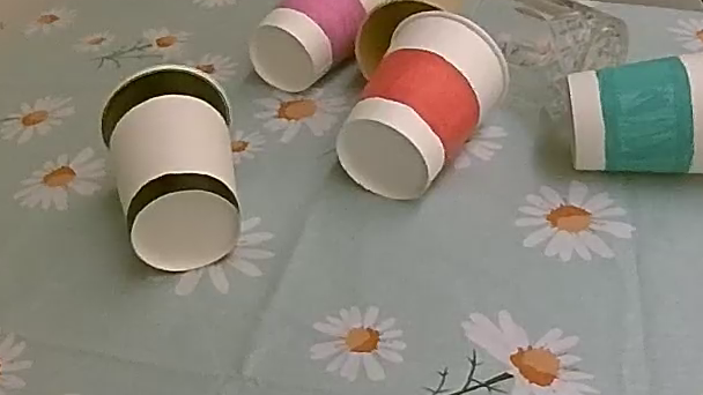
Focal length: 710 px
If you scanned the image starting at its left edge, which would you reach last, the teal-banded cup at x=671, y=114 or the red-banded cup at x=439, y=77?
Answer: the teal-banded cup
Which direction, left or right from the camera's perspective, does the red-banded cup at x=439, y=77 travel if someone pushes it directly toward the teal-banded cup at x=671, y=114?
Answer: right
